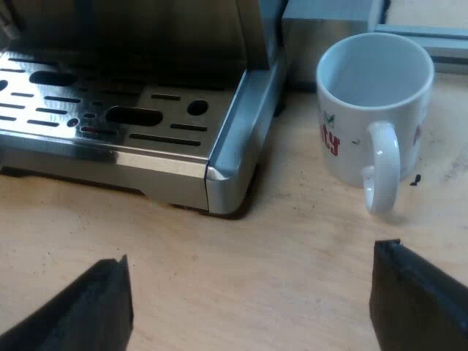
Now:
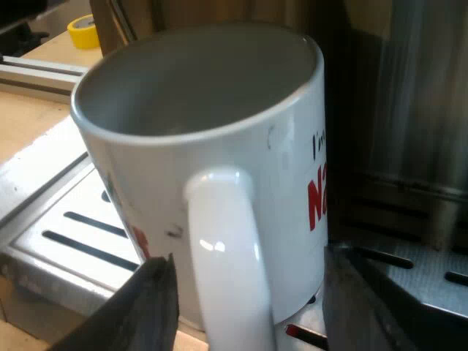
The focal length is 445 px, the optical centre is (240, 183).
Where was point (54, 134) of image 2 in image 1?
out of view
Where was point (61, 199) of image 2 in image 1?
out of view
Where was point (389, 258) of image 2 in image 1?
[134, 94]
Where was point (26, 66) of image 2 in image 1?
out of view
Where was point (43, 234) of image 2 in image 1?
out of view
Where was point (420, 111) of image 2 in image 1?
[137, 18]
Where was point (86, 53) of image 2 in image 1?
out of view
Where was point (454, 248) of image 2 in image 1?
[164, 84]
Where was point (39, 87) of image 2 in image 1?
out of view
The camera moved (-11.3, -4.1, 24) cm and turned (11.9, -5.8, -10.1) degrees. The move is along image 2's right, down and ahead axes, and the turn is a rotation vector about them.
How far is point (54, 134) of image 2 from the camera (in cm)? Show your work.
Match in image 1: out of view, so can't triangulate
Depth ≈ 32.8 cm
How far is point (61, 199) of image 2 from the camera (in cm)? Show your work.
Match in image 1: out of view, so can't triangulate
Depth ≈ 26.1 cm
